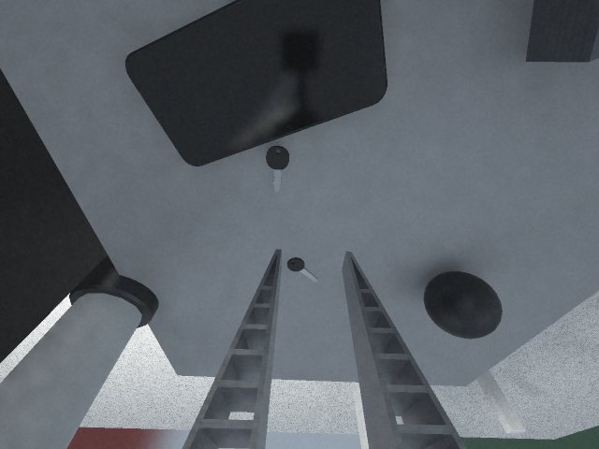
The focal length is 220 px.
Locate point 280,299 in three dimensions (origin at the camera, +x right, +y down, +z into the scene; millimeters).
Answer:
(-25, 97, 289)

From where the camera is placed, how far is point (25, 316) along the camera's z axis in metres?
0.469

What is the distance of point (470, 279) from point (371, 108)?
0.190 metres

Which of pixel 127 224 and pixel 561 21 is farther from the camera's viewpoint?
pixel 127 224

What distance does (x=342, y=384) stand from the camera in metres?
2.263

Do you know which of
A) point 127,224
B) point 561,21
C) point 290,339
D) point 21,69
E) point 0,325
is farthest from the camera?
point 0,325

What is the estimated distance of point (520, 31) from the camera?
0.437 ft

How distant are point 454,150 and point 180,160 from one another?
21.7 centimetres

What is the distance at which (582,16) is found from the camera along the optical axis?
4.22 inches

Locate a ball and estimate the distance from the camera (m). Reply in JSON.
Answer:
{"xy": [462, 305], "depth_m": 0.209}

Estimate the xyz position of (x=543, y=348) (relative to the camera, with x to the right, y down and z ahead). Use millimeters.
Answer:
(1962, 998, 1801)

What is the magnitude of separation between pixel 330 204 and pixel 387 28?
0.405ft

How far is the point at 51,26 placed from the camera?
13.2cm

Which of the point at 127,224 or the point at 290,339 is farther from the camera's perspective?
the point at 290,339

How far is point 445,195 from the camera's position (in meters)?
0.199

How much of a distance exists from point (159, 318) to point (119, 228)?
16.0 cm

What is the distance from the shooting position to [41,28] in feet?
0.436

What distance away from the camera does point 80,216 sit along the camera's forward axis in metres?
0.578

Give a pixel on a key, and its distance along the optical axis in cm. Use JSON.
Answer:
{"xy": [277, 163], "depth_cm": 17.7}

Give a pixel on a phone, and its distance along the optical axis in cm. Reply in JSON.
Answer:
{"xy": [261, 72], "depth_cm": 13.9}
